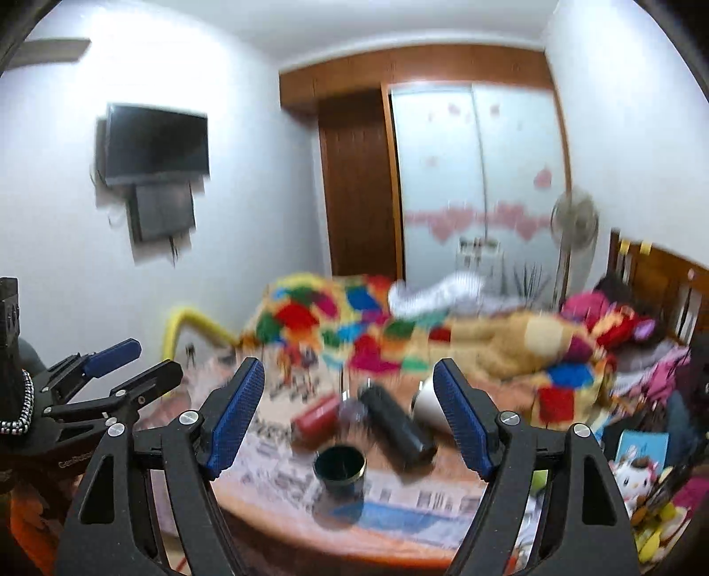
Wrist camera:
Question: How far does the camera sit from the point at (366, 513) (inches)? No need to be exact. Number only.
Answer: 12

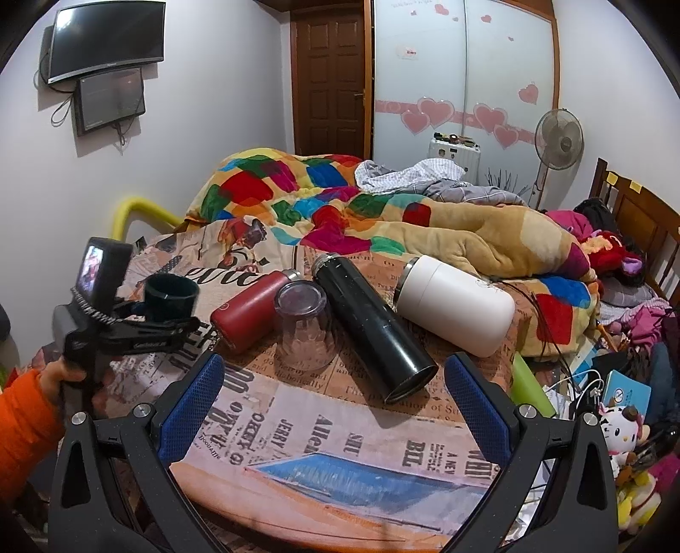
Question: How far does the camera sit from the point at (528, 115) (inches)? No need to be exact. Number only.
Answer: 50

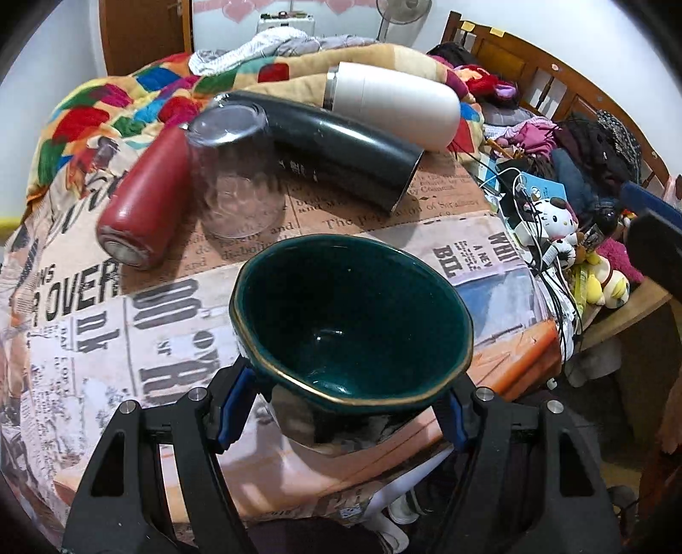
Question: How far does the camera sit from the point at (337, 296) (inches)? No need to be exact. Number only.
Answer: 4

